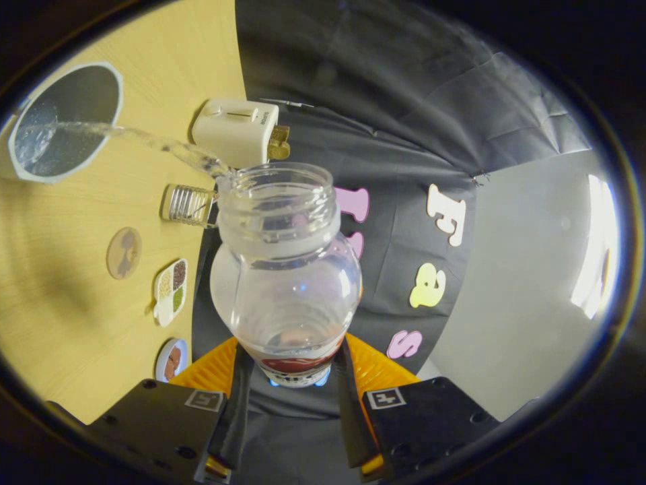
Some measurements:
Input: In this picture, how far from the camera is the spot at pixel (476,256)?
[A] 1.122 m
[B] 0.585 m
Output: A
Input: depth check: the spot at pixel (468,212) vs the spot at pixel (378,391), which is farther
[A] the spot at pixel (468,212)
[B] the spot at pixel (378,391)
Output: A
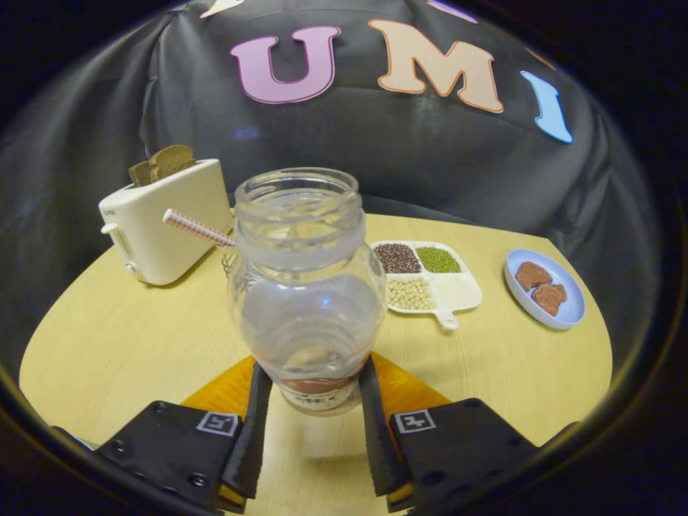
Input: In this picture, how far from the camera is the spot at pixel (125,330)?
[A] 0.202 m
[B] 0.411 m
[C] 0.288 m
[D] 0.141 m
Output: A
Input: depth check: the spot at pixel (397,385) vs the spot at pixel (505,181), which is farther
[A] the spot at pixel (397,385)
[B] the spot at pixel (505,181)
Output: B
